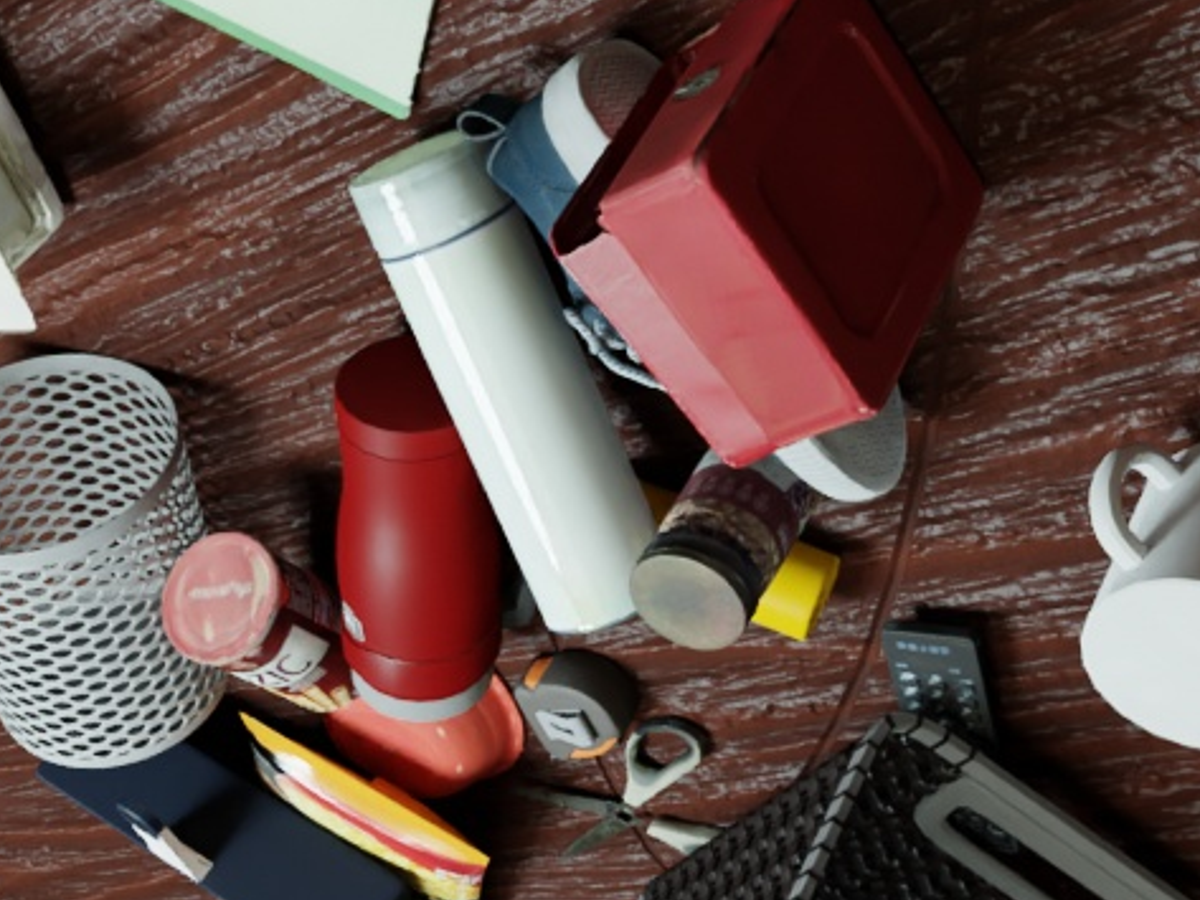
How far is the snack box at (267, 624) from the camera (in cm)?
125.5
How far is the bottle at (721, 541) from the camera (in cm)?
104.3
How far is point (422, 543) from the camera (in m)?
1.134
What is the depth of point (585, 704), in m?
1.226
